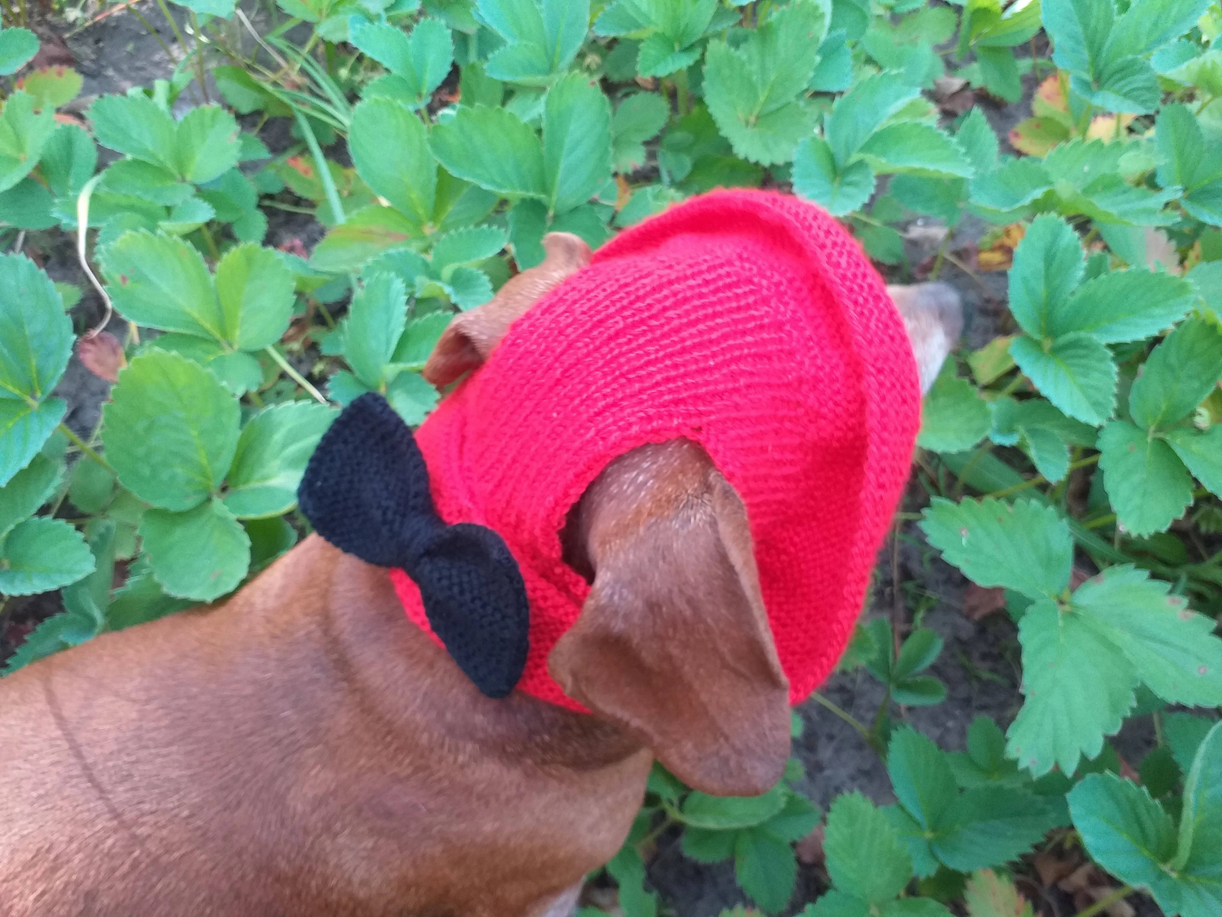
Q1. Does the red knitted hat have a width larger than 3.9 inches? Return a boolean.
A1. true

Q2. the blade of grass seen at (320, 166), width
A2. approx. 0.2 inches

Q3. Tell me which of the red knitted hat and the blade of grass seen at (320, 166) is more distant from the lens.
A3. the blade of grass

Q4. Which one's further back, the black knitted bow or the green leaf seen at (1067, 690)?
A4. the green leaf

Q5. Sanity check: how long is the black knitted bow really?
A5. approx. 3.8 inches

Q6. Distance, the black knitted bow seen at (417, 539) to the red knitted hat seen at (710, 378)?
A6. approx. 4.0 inches

